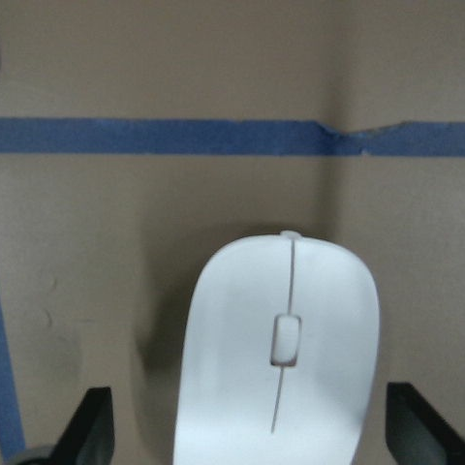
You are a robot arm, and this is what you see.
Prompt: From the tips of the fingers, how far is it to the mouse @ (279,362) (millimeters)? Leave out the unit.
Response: 36

